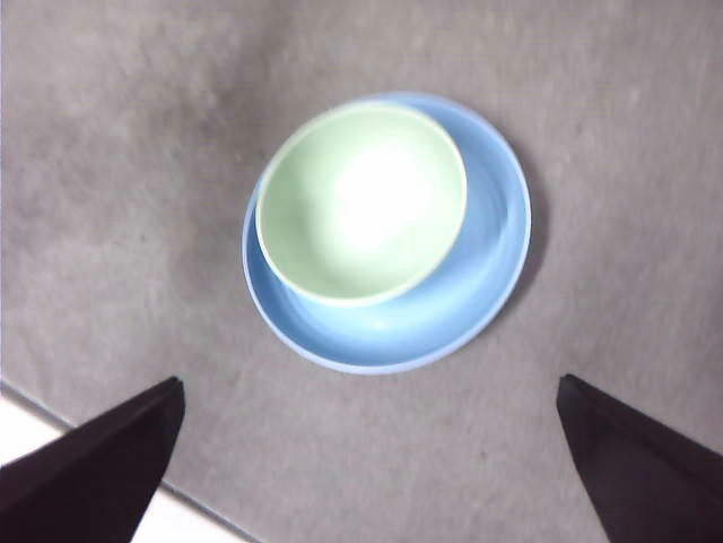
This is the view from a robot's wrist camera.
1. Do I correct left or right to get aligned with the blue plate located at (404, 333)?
Right.
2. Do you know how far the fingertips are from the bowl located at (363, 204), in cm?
approx 26.4 cm
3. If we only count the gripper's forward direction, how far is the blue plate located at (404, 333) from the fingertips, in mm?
Something like 193 mm.
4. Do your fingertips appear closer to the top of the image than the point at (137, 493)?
Yes.
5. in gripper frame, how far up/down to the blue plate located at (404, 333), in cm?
It's 8.8 cm down in the gripper's frame.
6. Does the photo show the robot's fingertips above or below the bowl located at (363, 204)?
The robot's fingertips appear below the bowl located at (363, 204) in the photo.
